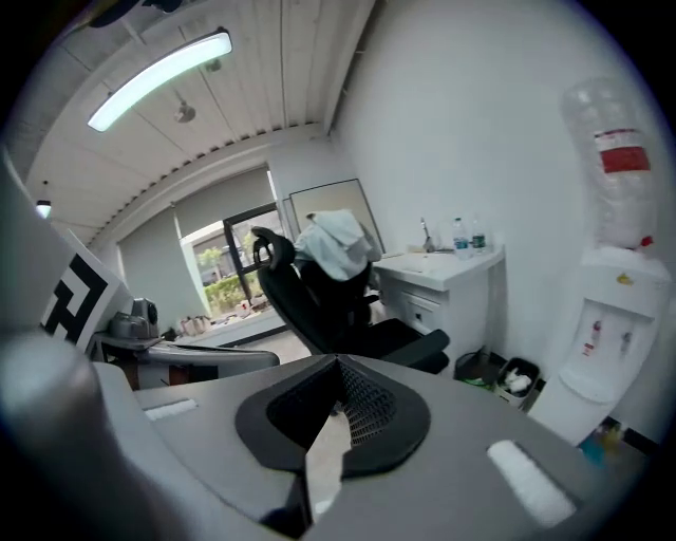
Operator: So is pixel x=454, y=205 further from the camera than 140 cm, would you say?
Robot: No.
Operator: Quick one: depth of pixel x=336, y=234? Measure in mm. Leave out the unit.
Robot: 704
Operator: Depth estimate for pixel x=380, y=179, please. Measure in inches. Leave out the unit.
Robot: 57.3
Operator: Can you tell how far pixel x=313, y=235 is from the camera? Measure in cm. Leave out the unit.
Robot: 72.9
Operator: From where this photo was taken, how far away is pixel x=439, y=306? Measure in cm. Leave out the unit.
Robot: 62.2
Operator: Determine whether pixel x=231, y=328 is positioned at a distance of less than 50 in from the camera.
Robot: No.
